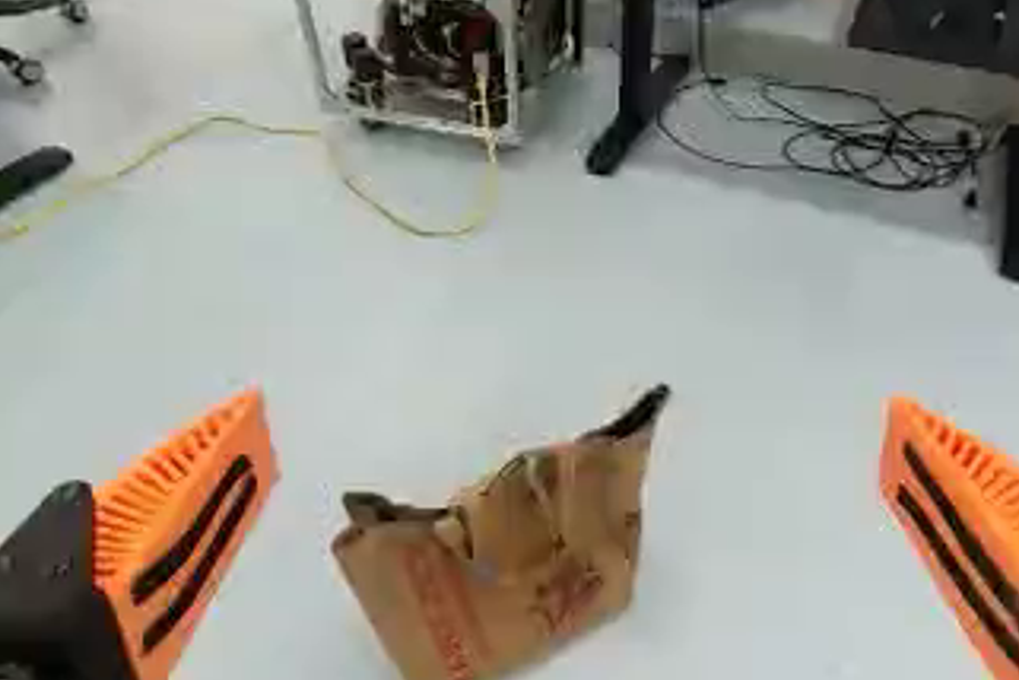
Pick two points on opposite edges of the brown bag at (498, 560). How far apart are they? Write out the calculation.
Actual span ≈ 32.3 cm
Endpoints: (363, 607), (639, 513)
Apparent span = √((639 − 363)² + (607 − 513)²) = 292 px
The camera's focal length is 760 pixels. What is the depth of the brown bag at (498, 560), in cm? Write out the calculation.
Depth = focal length × actual span ÷ apparent span = 760 × 32.3 ÷ 292 = 84.1 cm
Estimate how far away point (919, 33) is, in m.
1.814
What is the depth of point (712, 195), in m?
1.626
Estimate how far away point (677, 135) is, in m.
1.810
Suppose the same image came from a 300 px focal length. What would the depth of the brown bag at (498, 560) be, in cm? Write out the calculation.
Depth = focal length × actual span ÷ apparent span = 300 × 32.3 ÷ 292 = 33.2 cm
